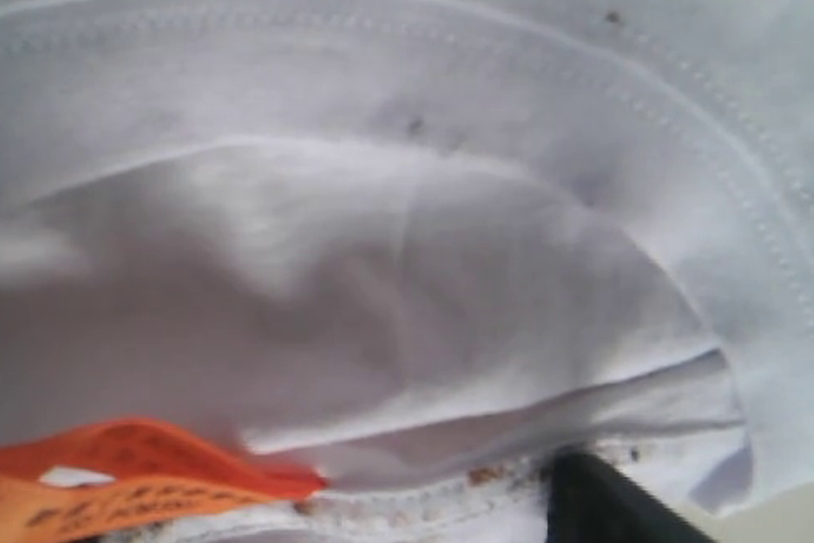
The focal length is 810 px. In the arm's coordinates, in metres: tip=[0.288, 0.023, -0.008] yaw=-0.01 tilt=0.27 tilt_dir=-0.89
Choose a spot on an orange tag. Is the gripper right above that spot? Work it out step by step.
Orange tag: pixel (84, 482)
Going straight down, the gripper lands at: (308, 474)
Offset right in the image ≈ -0.031 m
Offset up in the image ≈ 0.012 m
Image right, in the arm's axes = (cos(yaw), sin(yaw)) = (cos(-0.01), sin(-0.01)) = (1.000, -0.010)
Image up, in the arm's axes = (-sin(yaw), cos(yaw)) = (0.010, 1.000)
Move = offset right * image right + offset up * image up = -0.031 * (1.000, -0.010) + 0.012 * (0.010, 1.000) = (-0.031, 0.012) m
Target = tip + move = (0.288, 0.023) + (-0.031, 0.012) = (0.257, 0.035) m
Distance to move = sqrt((-0.031)^2 + 0.012^2) = 0.033 m
Lined up (within 0.02 m)? 0.033 >= 0.02, so no
